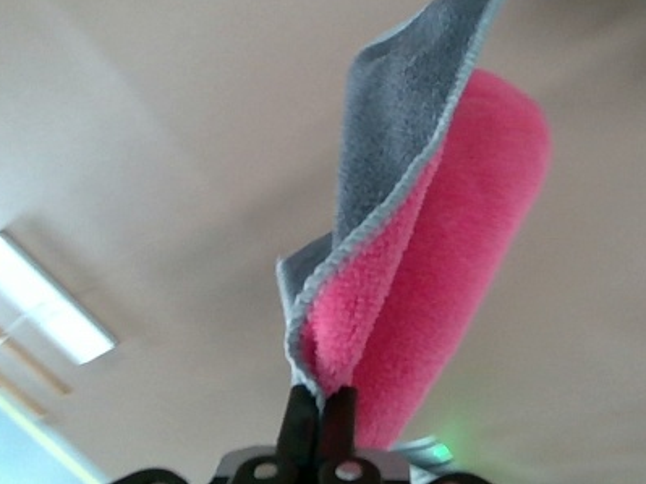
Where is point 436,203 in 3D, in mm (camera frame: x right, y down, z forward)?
(33, -11, 180)

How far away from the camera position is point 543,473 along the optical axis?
2.628 ft

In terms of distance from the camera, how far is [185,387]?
1001mm

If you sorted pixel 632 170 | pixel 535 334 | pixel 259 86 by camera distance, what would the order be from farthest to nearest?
pixel 535 334 > pixel 259 86 > pixel 632 170

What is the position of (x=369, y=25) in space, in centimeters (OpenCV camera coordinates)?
(4.1, -18.9, 53.2)

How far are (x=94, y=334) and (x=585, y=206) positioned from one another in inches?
29.99

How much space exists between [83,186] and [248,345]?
29.9cm

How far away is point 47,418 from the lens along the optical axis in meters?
1.247

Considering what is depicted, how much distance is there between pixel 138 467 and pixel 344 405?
3.952ft

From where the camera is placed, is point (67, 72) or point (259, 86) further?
point (67, 72)

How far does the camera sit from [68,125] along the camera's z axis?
753mm

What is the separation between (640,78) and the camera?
0.468m

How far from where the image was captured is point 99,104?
71.3 cm

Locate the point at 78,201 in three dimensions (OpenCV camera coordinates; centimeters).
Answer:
(-31.4, -5.4, 82.9)

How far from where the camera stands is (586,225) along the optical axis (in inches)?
22.27

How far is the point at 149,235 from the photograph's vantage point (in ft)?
2.676

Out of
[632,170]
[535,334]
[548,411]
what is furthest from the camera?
[548,411]

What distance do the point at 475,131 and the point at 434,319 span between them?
5.9 cm

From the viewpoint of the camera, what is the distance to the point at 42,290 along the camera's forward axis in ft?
3.241

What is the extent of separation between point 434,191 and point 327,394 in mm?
65

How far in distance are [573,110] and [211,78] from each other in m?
0.351

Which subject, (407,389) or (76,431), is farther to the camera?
(76,431)
